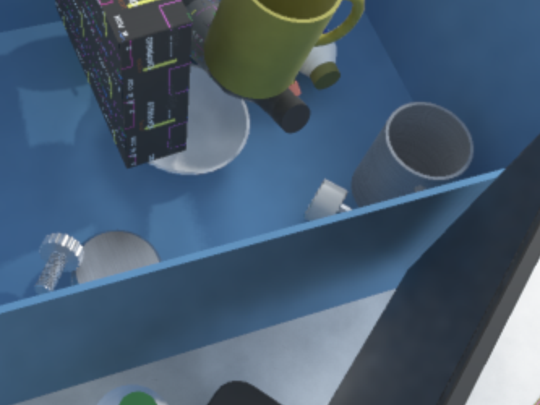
Range to the spot at pixel (474,357)?
The spot at pixel (474,357) is at a depth of 14.2in.
nearer the camera? the spot at pixel (438,81) or the bolt located at (57,260)
Between the spot at pixel (438,81) and the bolt located at (57,260), the lens is nearest to the bolt located at (57,260).
What's the depth to the box located at (117,5)?
The z-distance from the camera to the box located at (117,5) is 24.1in.
For the log: distance between the box located at (117,5) and the bolt located at (57,260)?
The bolt located at (57,260) lies at a distance from the box located at (117,5) of about 8.7in.
Give the 3D distance separating the spot at pixel (132,55) and the spot at pixel (279,315).
In the real scene, the spot at pixel (132,55) and the spot at pixel (279,315) are separated by 11.0in, point to point.
What distance is there between the spot at pixel (474,357) and the spot at pixel (120,284)?
From the spot at pixel (474,357) to the spot at pixel (120,284) it is 10.1in.
Check whether the distance from the camera to the spot at pixel (120,284) is below 9in.
No
Quick one: depth of the spot at pixel (128,366)?
The camera is separated from the spot at pixel (128,366) by 28.2in.
